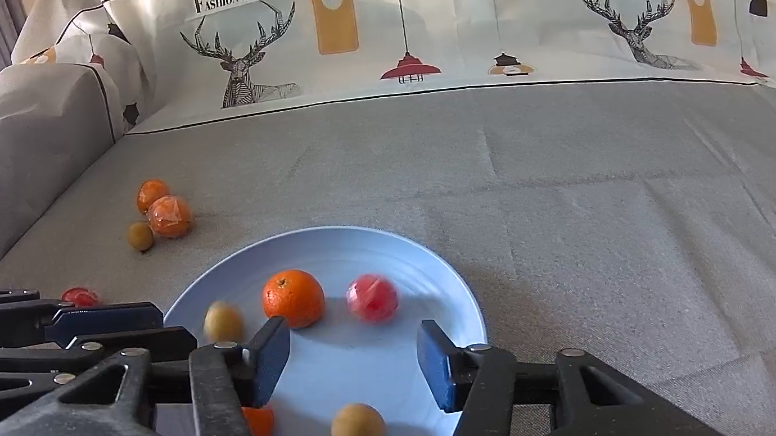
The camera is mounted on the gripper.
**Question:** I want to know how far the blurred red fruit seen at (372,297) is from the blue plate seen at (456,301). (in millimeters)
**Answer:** approx. 48 mm

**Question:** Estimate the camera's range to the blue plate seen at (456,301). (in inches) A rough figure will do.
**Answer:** approx. 9 in

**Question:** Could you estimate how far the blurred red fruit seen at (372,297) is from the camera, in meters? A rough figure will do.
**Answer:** approx. 0.24 m

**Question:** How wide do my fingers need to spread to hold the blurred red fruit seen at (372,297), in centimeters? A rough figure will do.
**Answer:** approx. 3 cm

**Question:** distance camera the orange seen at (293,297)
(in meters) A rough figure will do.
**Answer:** approx. 0.24 m

